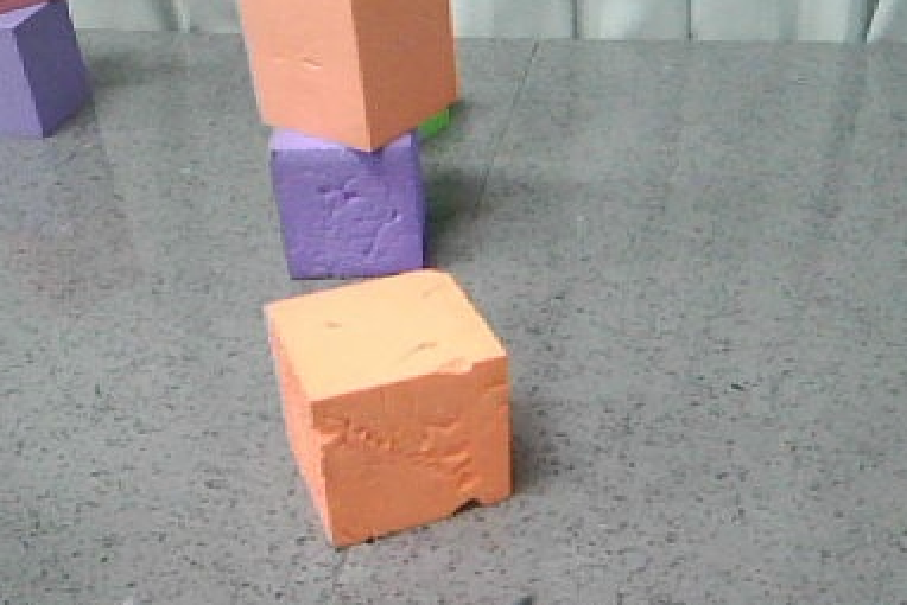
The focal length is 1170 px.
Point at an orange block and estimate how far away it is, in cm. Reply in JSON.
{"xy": [388, 364], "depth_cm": 35.0}
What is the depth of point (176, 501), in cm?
39.8
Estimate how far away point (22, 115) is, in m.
0.631
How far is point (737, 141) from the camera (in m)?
0.597
